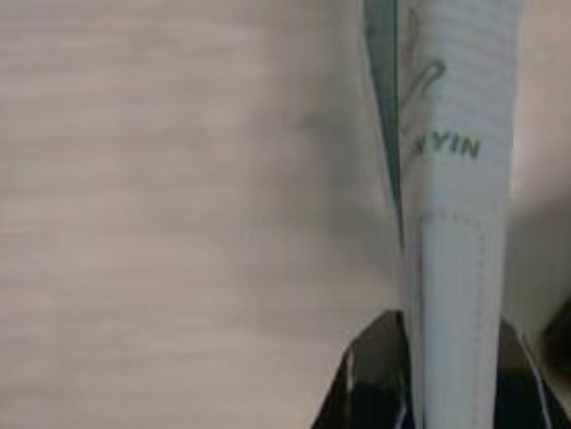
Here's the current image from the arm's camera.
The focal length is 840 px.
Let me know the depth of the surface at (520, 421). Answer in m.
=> Estimated at 0.072 m.
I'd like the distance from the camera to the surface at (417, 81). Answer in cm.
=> Estimated at 7.6 cm.
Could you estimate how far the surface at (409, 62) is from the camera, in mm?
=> 78 mm.
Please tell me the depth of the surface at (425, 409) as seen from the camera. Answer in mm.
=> It's roughly 70 mm from the lens.
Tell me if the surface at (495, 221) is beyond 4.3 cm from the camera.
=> yes
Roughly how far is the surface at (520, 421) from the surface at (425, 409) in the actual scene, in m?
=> Around 0.009 m.
